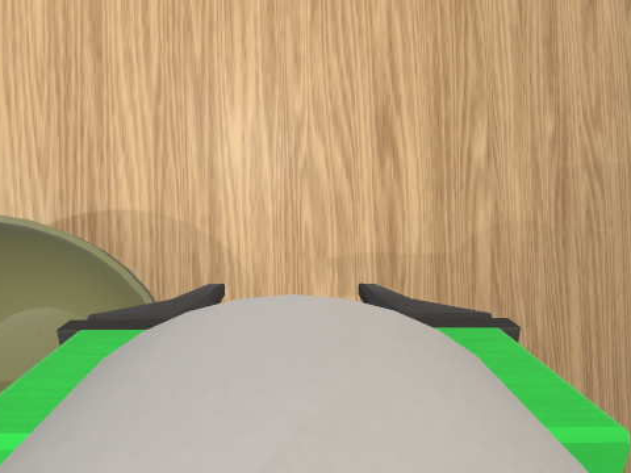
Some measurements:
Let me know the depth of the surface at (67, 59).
17.8 centimetres

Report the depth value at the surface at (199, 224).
19.7 centimetres

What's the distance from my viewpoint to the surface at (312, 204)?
21.7 centimetres

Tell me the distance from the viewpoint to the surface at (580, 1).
28.4 centimetres

